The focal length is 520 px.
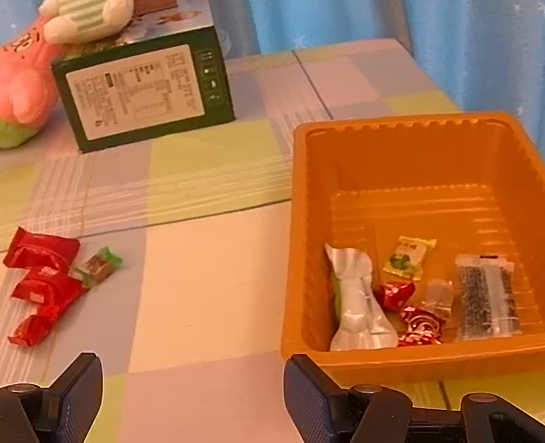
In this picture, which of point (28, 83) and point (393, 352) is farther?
point (28, 83)

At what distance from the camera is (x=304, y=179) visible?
1.369ft

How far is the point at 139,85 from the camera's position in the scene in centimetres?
59.5

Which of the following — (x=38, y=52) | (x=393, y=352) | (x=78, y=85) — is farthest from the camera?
(x=38, y=52)

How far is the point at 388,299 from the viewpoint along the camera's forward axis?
367mm

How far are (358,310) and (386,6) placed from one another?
608mm

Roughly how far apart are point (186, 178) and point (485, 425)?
19.65 inches

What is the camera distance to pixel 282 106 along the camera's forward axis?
66.0 cm

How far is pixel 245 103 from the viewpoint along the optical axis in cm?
68.1

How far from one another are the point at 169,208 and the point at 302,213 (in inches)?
7.14

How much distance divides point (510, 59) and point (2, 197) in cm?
83.5

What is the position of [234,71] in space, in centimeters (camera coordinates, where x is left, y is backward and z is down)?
(5.3, -77.2, -22.6)

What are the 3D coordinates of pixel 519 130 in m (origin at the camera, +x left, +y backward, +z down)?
(-0.227, -0.437, -0.083)

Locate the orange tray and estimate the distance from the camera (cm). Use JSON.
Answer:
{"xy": [538, 182], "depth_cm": 38.5}

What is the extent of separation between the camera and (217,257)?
0.456m

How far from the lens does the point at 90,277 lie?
439mm

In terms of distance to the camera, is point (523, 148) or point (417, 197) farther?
point (417, 197)

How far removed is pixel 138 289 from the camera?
17.07 inches
